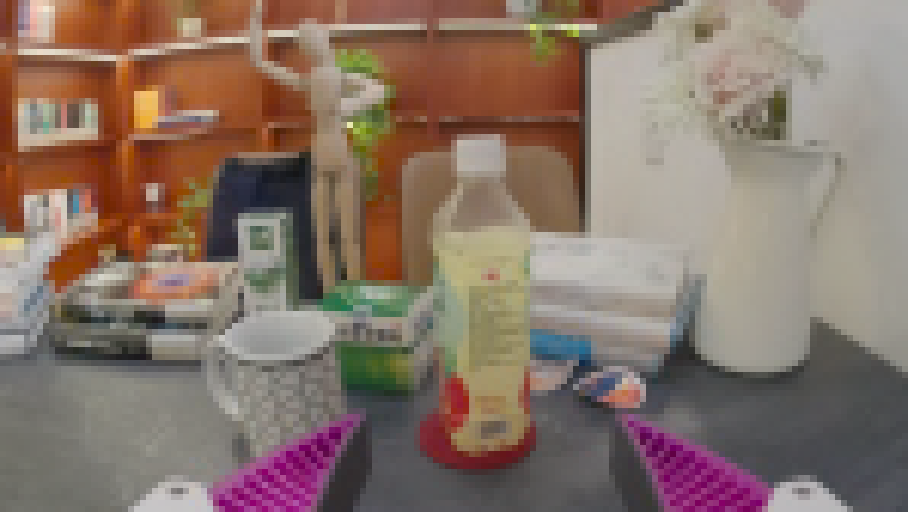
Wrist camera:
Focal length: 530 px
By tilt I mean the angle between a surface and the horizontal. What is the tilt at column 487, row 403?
89°.
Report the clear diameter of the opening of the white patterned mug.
0.07 m.
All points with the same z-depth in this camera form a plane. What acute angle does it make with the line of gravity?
17°.
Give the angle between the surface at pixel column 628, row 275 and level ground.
3°.
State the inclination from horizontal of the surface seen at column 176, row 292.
2°.
